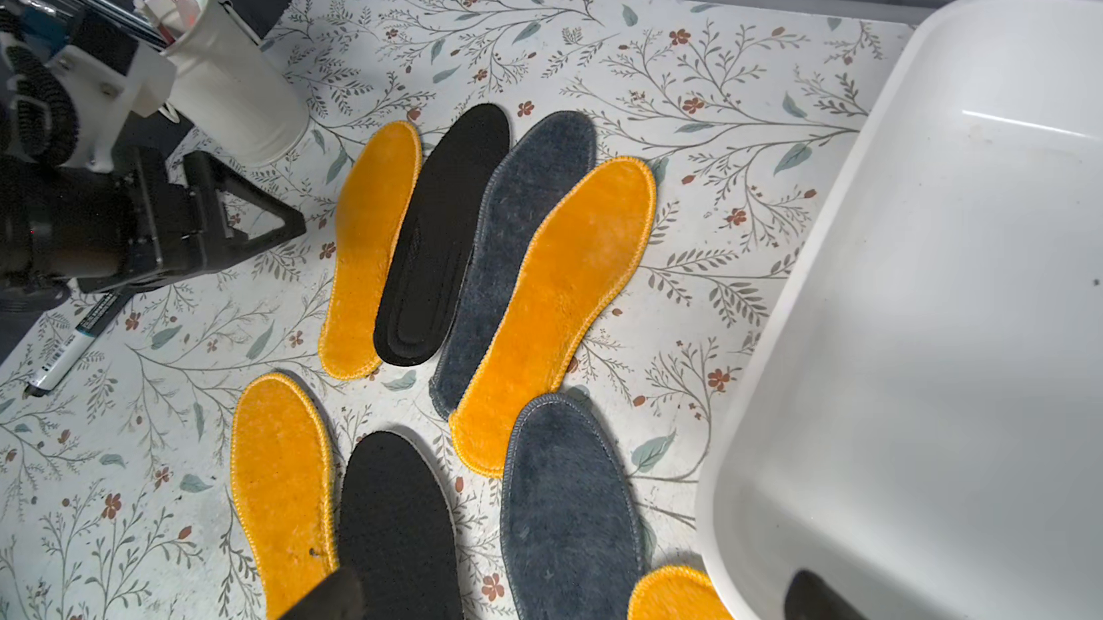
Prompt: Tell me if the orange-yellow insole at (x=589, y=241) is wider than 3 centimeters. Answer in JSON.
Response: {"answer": true}

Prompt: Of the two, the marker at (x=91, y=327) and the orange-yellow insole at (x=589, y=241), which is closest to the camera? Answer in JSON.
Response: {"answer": "orange-yellow insole"}

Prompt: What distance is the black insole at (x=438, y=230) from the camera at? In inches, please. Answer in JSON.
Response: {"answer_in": 14.5}

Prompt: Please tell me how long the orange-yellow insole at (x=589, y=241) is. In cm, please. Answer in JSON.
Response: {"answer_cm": 23.5}

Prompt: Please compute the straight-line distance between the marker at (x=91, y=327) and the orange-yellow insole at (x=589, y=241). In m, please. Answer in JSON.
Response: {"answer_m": 0.473}

